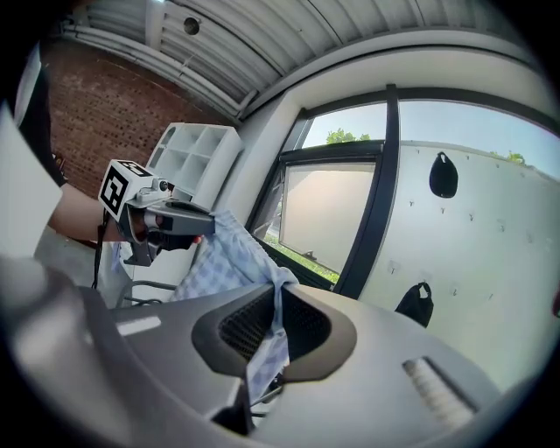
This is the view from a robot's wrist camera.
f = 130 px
Question: what depth is point [354, 161] at
Report lengths in metres.
Answer: 0.714 meters.

Question: Which is farther away in this picture, point [325, 230] or point [374, 236]?
Answer: Point [325, 230].

Question: Need depth of point [343, 276] from the camera. Report lengths in metres.
Answer: 0.521 meters.

Question: I need to know if point [310, 164] is closer than 0.8 meters to the camera. Write 1 for yes and 0 for no.
Answer: 0

Question: What is the distance between the camera and point [311, 234]? Report lengths in metres.
Answer: 0.908 meters.

Question: what depth is point [346, 153] at
Report lengths in metres.
Answer: 0.723 meters.

Question: Find the real distance, not the image one, between point [343, 276] and point [311, 234]. Report lengths in metres.
Answer: 0.417 meters.

